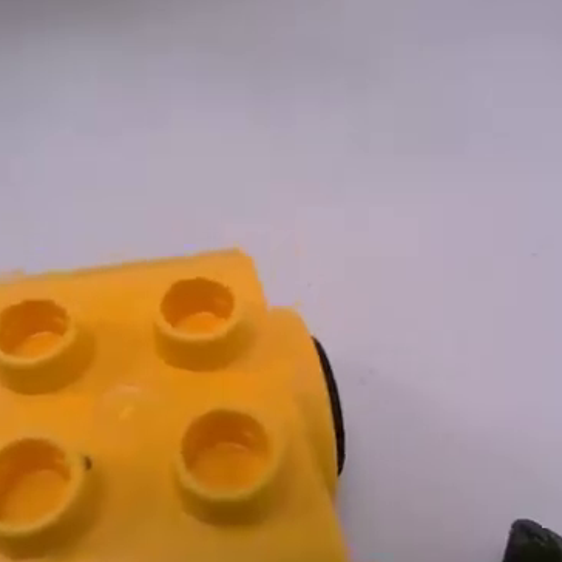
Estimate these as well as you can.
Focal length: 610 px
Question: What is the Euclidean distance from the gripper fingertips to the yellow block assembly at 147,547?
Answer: Estimated at 1.5 inches.

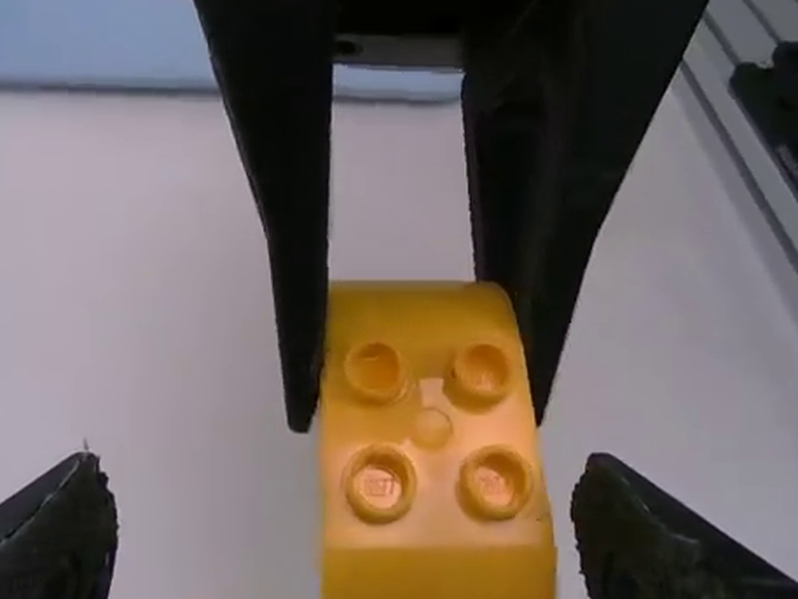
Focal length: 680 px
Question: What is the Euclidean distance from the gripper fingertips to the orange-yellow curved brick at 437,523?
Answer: Estimated at 0.6 inches.

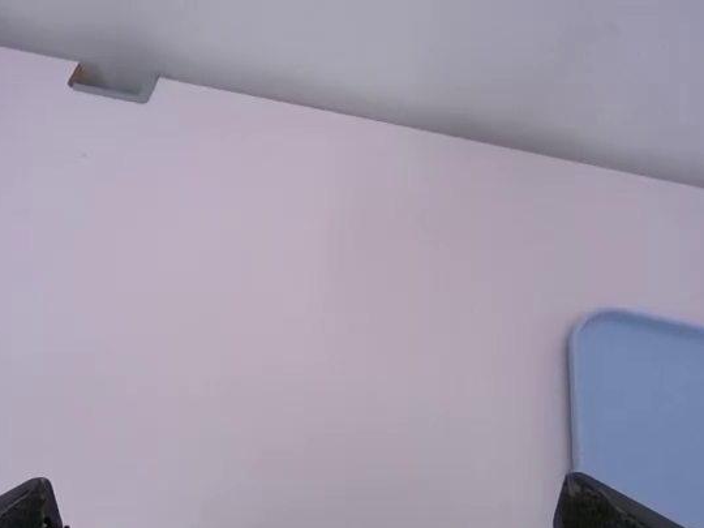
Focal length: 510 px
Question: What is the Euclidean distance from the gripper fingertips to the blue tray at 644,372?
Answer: Estimated at 12.6 inches.

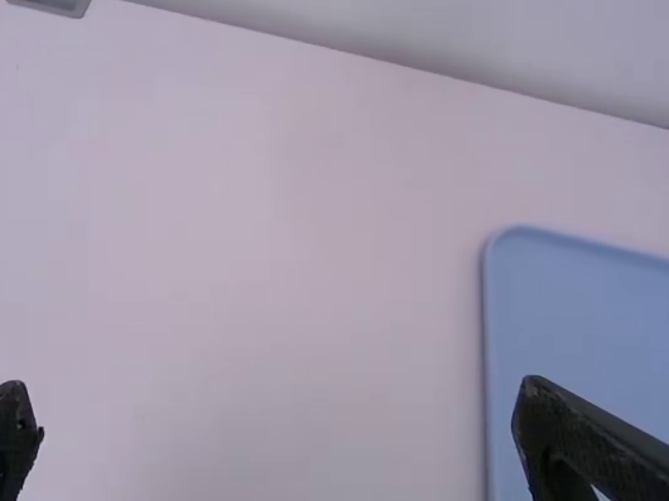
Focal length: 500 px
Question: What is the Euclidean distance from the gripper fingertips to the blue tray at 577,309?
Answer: Estimated at 12.6 inches.

